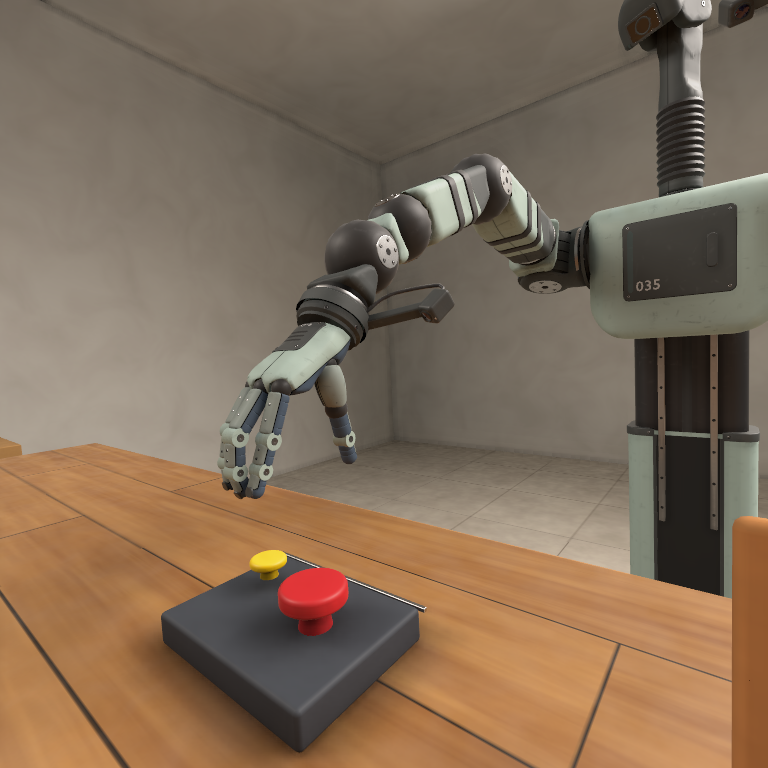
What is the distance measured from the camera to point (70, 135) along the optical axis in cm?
265.7

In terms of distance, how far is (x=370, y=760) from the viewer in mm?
254

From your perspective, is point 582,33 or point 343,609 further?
point 582,33

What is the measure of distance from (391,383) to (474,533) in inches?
113.28

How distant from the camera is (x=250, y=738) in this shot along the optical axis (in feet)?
0.895

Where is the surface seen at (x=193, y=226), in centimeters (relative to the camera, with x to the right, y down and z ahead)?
(-143.5, -118.7, 326.2)

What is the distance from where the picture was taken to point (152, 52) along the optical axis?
300.7 centimetres

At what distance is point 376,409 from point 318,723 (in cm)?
466.9

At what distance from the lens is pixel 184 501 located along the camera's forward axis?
75.3 cm

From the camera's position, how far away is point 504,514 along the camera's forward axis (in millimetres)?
2684

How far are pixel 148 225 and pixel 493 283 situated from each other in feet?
9.779

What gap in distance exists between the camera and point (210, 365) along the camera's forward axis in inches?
132.70

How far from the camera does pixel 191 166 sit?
10.660ft

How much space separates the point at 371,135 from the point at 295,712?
4.840 metres

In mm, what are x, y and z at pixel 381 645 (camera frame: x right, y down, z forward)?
(-2, 191, 317)

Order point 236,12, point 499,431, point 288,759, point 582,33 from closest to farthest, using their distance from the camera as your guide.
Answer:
point 288,759
point 236,12
point 582,33
point 499,431

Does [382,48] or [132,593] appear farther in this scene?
[382,48]

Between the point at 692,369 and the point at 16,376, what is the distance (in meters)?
3.135

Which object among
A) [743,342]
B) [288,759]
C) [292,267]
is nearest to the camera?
[288,759]

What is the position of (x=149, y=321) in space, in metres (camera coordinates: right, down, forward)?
(-1.635, -0.436, 3.018)

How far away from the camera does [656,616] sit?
0.372 metres

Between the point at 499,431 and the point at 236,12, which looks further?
the point at 499,431

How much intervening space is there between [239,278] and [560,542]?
3007 millimetres
